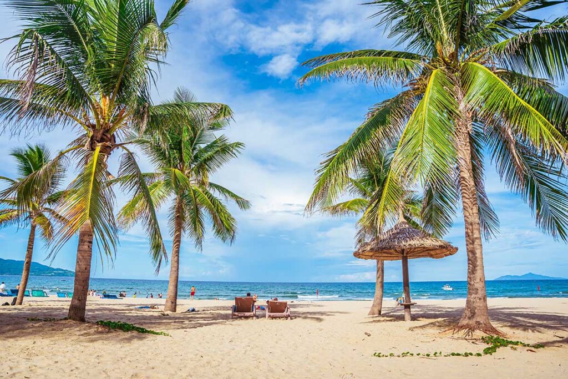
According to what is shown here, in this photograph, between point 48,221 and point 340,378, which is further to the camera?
point 48,221

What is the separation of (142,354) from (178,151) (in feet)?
31.6

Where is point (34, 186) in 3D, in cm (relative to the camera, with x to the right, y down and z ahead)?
(-555, -6, 829)

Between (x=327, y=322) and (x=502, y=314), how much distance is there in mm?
6435

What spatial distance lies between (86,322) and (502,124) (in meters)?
10.2

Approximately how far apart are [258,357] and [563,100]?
7.69 metres

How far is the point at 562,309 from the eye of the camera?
16.7 metres

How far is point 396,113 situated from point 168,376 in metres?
7.74

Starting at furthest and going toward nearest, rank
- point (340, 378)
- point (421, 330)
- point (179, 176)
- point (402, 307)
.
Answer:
point (402, 307), point (179, 176), point (421, 330), point (340, 378)

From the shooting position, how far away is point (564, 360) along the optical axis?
19.8 feet

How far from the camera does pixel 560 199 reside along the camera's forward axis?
851 cm

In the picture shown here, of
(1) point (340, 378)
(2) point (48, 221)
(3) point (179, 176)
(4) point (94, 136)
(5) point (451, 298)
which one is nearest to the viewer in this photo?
(1) point (340, 378)

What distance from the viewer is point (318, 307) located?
2122 cm

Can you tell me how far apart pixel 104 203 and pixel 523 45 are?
357 inches

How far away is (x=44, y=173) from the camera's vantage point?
8.16 m

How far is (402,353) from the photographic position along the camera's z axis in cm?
686

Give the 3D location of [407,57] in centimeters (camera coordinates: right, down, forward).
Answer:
(316, -336, 952)

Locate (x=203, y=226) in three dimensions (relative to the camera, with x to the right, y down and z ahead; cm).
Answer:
(-325, 148, 1501)

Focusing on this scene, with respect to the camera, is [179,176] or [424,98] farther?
[179,176]

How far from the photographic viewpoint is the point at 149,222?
915cm

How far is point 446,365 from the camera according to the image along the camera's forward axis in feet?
19.3

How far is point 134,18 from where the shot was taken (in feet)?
25.1

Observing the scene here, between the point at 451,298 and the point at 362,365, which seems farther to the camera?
the point at 451,298
